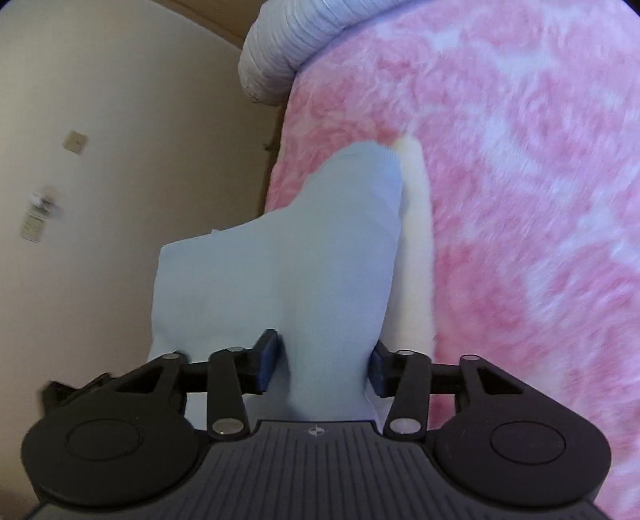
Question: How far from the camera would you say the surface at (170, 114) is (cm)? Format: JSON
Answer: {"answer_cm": 119.2}

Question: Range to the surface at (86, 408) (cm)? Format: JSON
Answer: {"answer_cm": 5.0}

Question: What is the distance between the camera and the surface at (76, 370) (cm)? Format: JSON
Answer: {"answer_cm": 74.7}

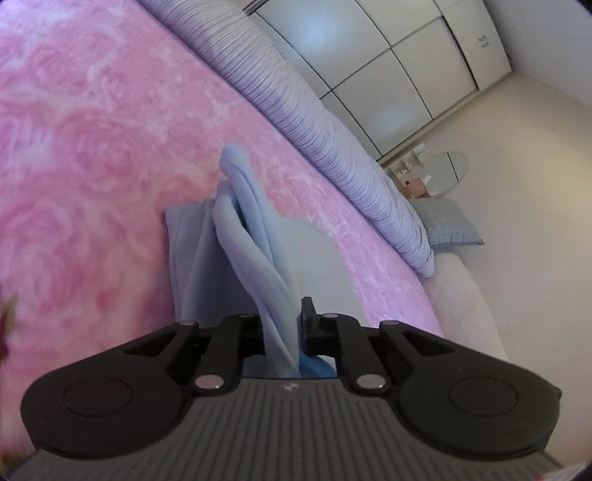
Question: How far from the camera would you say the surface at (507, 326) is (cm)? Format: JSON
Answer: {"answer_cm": 104.7}

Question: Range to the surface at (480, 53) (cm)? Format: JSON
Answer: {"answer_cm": 164.8}

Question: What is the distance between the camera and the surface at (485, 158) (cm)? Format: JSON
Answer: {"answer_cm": 166.5}

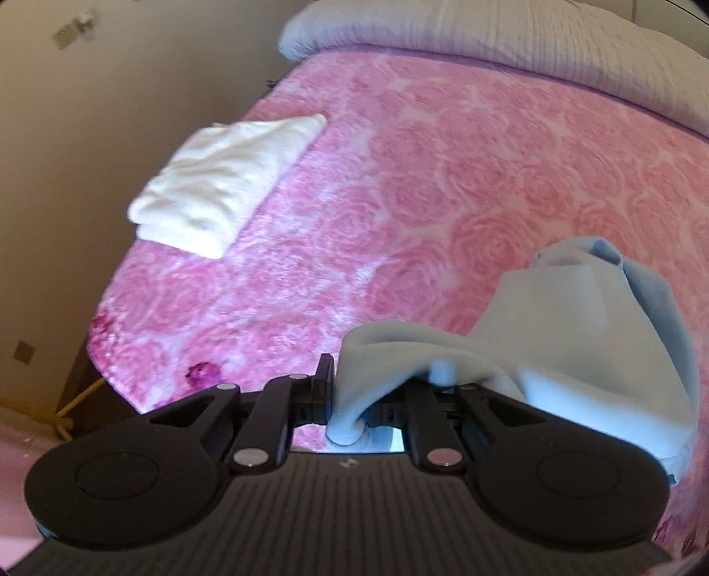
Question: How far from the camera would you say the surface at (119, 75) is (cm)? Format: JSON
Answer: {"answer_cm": 90.3}

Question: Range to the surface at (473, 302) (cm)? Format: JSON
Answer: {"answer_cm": 36.3}

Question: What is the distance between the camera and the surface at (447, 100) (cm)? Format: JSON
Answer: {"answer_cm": 57.6}

